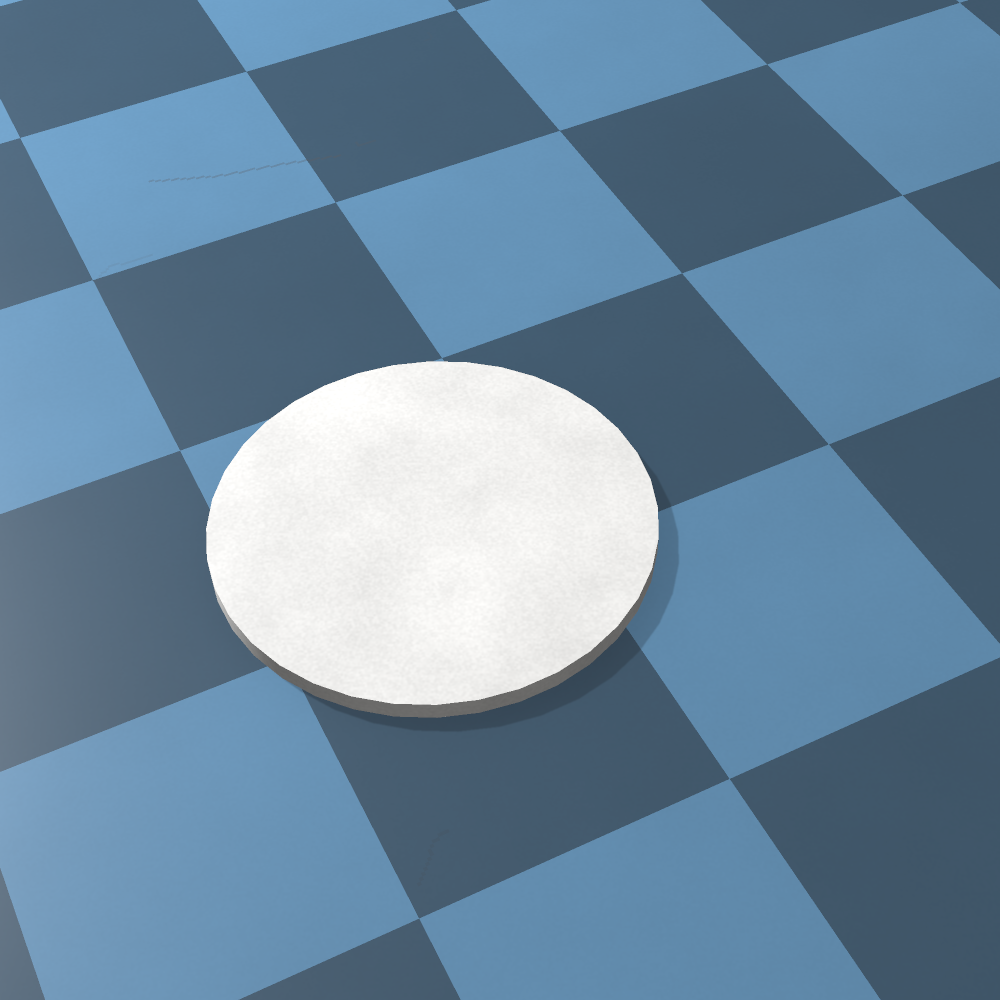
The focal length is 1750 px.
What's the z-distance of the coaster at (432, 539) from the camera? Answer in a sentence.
Relative to the camera, the coaster at (432, 539) sits at a depth of 33.6 cm.
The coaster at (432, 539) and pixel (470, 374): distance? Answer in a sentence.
The distance separating the coaster at (432, 539) and pixel (470, 374) is roughly 4.6 cm.
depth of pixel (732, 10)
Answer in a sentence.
The range from the camera to pixel (732, 10) is 46.0 cm.
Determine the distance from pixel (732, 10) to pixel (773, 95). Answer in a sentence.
In the real scene, pixel (732, 10) and pixel (773, 95) are separated by 3.8 cm, point to point.
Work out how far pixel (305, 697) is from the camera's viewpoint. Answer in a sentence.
Looking through the camera, pixel (305, 697) is about 31.7 cm away.
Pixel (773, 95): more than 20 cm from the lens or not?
yes
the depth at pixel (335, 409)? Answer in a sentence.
The photo places pixel (335, 409) at a depth of 36.0 cm.
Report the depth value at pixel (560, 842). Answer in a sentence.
From the look of it, pixel (560, 842) is 29.6 cm from the camera.
